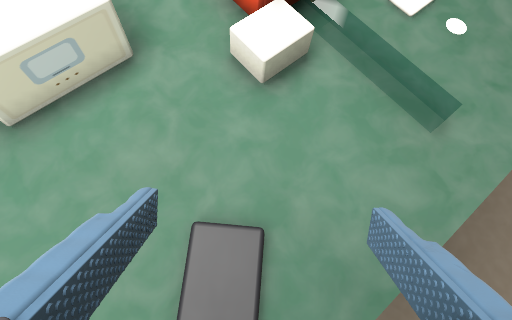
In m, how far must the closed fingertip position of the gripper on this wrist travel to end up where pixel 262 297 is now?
0.19

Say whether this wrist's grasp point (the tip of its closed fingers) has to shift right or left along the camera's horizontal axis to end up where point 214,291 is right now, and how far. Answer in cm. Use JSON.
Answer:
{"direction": "left", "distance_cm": 4.7}

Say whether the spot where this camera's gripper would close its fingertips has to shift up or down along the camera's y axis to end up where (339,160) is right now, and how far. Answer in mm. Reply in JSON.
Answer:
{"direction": "up", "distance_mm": 34}

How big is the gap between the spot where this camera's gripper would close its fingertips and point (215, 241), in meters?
0.17

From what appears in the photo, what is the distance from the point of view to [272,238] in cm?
37.9

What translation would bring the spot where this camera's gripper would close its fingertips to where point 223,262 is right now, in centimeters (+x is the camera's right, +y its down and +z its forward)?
(-3.9, 7.3, 14.8)

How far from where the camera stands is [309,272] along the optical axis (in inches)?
14.45

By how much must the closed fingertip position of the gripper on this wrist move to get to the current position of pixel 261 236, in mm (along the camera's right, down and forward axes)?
(1, 49, 161)

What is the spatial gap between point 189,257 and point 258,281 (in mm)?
76

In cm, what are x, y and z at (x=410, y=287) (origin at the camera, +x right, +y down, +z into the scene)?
(6.8, 5.6, 14.9)

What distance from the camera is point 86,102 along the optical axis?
434 millimetres

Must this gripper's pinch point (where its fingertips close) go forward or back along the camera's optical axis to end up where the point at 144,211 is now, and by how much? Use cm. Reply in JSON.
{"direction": "back", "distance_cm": 2.7}

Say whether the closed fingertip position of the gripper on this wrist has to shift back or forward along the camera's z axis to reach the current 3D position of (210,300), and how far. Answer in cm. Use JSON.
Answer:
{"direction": "forward", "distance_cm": 13.3}

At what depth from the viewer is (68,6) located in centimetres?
36.5

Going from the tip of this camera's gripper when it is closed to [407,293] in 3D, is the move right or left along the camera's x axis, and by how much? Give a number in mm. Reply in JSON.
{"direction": "right", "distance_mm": 63}

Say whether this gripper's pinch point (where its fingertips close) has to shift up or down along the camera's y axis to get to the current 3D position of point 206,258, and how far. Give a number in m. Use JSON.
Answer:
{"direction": "down", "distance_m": 0.069}

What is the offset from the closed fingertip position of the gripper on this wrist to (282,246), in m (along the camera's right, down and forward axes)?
(0.025, 0.062, 0.171)

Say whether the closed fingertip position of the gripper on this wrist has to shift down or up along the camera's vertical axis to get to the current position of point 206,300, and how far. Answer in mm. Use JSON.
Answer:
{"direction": "down", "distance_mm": 107}

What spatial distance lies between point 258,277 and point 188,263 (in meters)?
0.07

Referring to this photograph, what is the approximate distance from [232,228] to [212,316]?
89 mm
